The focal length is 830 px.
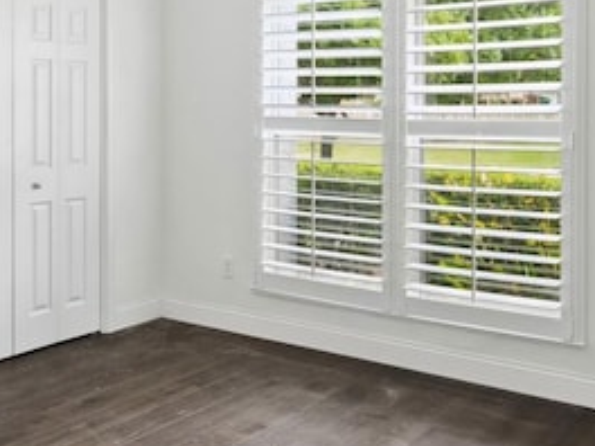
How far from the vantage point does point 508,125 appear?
3994 mm

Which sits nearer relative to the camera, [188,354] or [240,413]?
[240,413]

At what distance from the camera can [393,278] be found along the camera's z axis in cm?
450

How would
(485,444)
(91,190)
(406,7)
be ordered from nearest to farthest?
(485,444) → (406,7) → (91,190)

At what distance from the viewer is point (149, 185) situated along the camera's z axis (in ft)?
17.6

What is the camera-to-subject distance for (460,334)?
4.32 meters

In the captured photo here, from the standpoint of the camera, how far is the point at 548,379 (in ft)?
13.4

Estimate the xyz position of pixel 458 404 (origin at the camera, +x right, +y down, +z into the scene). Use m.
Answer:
(0.75, 0.83, 4.02)

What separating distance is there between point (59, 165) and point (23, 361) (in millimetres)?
1098

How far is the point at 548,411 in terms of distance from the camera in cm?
394

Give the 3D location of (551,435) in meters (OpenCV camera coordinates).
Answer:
(1.07, 0.89, 3.66)

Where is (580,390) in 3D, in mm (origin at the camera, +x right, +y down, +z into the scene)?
(1310, 766, 3998)

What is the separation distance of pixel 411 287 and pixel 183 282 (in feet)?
5.45

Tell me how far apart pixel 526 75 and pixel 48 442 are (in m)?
2.67

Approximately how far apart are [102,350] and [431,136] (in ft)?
7.26

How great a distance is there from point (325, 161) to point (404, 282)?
0.80 metres

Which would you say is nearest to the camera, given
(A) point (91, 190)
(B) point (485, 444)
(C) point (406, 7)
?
(B) point (485, 444)

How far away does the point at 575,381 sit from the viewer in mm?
4011

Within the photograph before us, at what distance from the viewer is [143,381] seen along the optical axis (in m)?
4.31

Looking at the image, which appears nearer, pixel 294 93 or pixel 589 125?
pixel 589 125

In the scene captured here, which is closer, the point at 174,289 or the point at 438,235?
the point at 438,235

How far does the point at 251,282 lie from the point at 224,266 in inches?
8.9

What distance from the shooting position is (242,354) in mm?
4763
